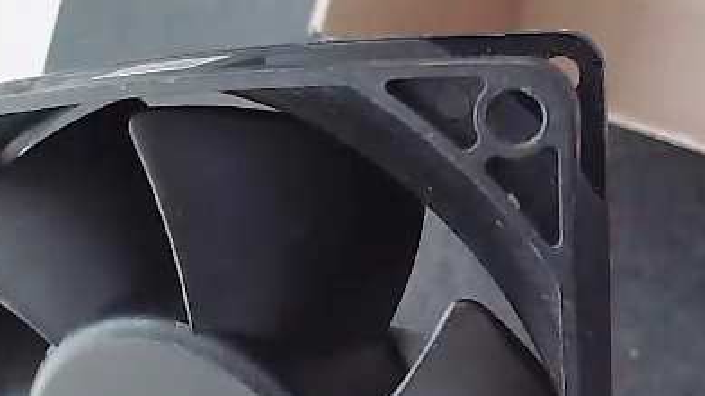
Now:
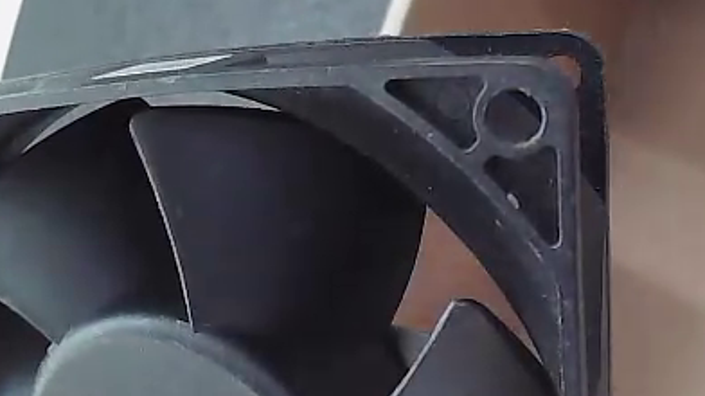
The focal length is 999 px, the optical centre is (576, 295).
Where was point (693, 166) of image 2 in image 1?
out of view
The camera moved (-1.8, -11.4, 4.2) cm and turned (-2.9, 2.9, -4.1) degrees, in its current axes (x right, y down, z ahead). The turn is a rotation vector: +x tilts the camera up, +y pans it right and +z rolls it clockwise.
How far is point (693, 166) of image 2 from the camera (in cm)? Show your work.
In image 1: out of view, so can't triangulate
Estimated depth ≈ 26.3 cm
